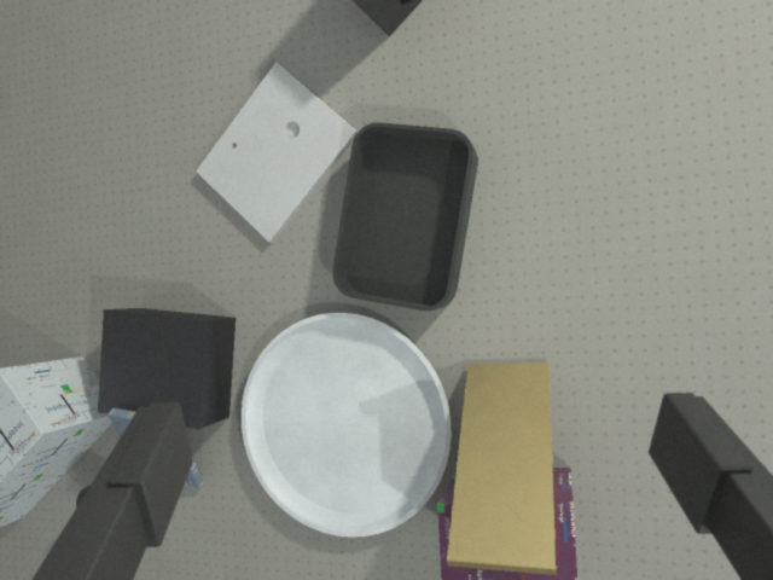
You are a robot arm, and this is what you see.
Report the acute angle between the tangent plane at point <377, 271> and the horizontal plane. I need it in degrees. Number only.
0
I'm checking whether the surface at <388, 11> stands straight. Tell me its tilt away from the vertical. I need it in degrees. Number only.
0
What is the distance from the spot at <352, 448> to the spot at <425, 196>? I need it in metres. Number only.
0.242
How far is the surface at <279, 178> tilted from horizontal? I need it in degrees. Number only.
0
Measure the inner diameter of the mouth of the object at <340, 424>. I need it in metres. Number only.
0.196
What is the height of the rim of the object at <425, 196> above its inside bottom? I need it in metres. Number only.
0.027
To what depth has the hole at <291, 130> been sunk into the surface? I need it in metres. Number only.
0.005
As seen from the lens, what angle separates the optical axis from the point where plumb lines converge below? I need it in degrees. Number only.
17
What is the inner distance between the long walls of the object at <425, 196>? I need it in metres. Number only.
0.101
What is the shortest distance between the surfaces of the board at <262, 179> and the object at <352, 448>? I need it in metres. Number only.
0.083
